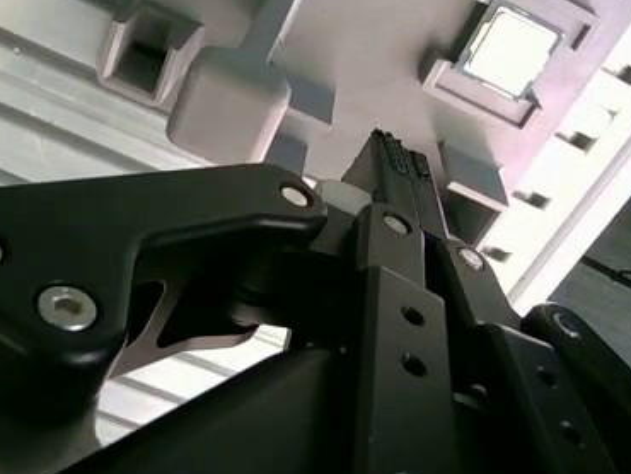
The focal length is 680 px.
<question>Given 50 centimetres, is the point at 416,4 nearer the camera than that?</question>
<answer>yes</answer>
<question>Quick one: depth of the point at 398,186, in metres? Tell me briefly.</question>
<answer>The z-distance from the camera to the point at 398,186 is 0.143 metres.</answer>
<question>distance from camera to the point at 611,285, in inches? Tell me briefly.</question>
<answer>From the viewpoint of this photo, the point at 611,285 is 56.3 inches away.</answer>
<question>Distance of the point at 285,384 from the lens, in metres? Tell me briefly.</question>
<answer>The point at 285,384 sits 0.081 metres from the camera.</answer>
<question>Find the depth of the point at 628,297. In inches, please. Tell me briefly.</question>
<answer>The point at 628,297 is at a depth of 56.8 inches.</answer>
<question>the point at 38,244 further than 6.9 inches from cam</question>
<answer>no</answer>
